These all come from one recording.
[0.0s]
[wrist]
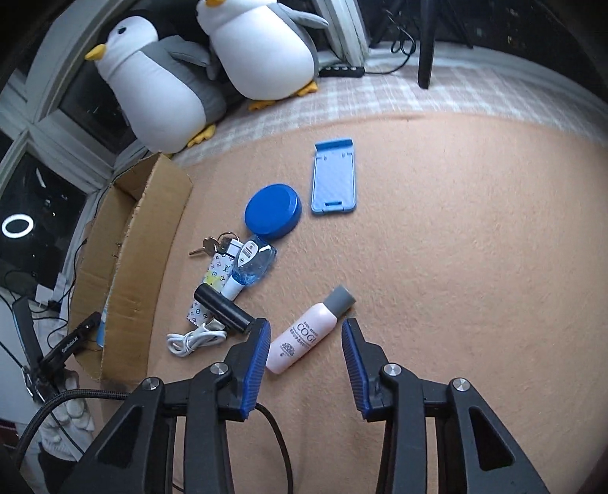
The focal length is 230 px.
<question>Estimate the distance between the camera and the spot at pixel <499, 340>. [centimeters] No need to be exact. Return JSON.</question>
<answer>{"estimate_cm": 11}</answer>
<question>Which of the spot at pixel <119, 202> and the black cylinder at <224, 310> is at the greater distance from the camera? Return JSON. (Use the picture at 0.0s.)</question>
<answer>{"estimate": "spot at pixel <119, 202>"}</answer>
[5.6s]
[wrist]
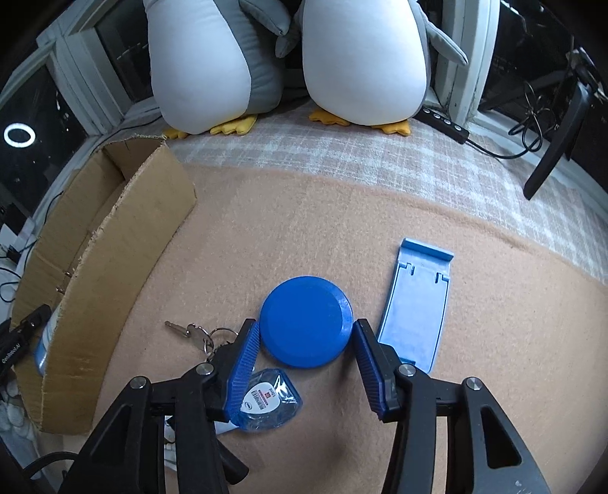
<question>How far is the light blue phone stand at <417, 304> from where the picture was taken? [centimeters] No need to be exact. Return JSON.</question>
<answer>{"estimate_cm": 12}</answer>
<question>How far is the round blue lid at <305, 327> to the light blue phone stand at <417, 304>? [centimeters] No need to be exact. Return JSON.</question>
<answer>{"estimate_cm": 6}</answer>
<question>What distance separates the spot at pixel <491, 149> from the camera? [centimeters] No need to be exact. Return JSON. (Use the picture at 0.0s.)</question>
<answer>{"estimate_cm": 15}</answer>
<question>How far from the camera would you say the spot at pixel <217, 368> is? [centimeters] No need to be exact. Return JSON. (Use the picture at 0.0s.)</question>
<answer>{"estimate_cm": 7}</answer>
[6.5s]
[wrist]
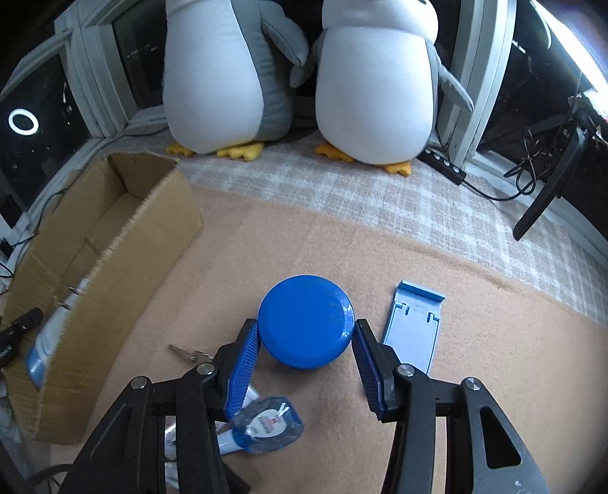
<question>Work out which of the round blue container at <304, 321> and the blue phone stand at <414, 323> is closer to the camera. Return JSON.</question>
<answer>{"estimate": "round blue container"}</answer>
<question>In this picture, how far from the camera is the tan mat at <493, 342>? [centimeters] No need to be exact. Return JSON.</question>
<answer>{"estimate_cm": 13}</answer>
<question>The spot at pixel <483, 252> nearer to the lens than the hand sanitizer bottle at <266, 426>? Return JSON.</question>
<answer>{"estimate": false}</answer>
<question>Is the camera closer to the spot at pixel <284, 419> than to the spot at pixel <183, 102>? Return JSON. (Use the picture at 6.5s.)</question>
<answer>{"estimate": true}</answer>
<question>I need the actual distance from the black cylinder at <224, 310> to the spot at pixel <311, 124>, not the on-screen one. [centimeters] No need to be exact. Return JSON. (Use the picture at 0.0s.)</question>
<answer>{"estimate_cm": 21}</answer>
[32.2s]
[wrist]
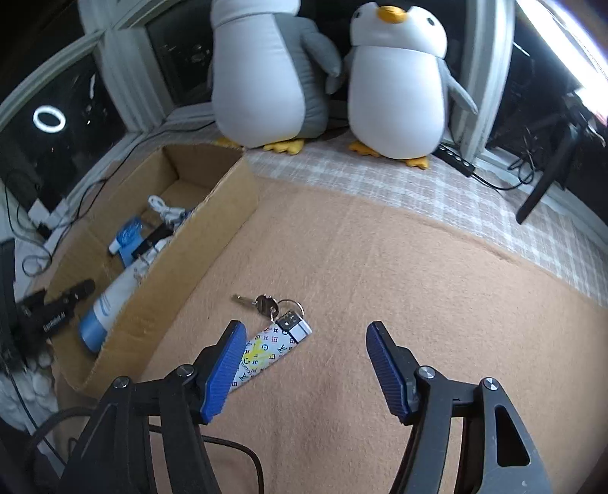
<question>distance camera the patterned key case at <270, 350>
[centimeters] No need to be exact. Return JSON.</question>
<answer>{"estimate_cm": 15}</answer>
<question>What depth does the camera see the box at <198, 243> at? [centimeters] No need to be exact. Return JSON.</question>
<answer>{"estimate_cm": 17}</answer>
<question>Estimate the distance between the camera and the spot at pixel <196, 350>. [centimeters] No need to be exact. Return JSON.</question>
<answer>{"estimate_cm": 17}</answer>
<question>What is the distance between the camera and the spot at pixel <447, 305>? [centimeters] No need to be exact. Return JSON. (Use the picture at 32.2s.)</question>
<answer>{"estimate_cm": 17}</answer>
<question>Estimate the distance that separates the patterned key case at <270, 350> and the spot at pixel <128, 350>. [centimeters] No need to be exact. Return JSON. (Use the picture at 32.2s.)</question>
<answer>{"estimate_cm": 12}</answer>
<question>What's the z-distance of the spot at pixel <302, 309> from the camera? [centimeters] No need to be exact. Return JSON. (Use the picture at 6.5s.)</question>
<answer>{"estimate_cm": 11}</answer>
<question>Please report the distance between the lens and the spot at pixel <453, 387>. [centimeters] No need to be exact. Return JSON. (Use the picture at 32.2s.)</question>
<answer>{"estimate_cm": 6}</answer>
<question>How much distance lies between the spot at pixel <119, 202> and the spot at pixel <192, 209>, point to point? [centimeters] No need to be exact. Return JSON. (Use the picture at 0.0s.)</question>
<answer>{"estimate_cm": 18}</answer>
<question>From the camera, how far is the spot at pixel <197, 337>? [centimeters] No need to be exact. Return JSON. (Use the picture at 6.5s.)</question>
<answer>{"estimate_cm": 14}</answer>
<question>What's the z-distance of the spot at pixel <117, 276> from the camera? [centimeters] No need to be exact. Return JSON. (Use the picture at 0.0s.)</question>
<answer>{"estimate_cm": 16}</answer>
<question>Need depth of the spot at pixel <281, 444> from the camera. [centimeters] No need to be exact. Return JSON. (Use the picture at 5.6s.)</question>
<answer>{"estimate_cm": 10}</answer>
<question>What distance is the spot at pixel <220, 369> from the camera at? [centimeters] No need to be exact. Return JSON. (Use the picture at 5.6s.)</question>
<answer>{"estimate_cm": 8}</answer>
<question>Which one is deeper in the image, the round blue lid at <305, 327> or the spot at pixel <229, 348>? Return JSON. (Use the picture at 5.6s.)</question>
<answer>{"estimate": "round blue lid at <305, 327>"}</answer>
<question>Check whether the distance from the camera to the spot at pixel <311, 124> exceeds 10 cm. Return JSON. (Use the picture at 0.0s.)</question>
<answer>{"estimate": true}</answer>
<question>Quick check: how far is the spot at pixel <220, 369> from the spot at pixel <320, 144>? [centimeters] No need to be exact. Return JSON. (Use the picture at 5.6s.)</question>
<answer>{"estimate_cm": 20}</answer>
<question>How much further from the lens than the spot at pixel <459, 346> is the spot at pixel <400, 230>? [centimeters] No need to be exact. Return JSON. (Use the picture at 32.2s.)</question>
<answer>{"estimate_cm": 6}</answer>
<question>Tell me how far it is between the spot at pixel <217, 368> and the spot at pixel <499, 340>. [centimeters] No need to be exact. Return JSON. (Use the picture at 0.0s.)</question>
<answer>{"estimate_cm": 16}</answer>
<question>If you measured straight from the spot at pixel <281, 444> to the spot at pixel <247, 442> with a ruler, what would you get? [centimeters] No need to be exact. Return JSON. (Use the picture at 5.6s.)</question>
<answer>{"estimate_cm": 2}</answer>
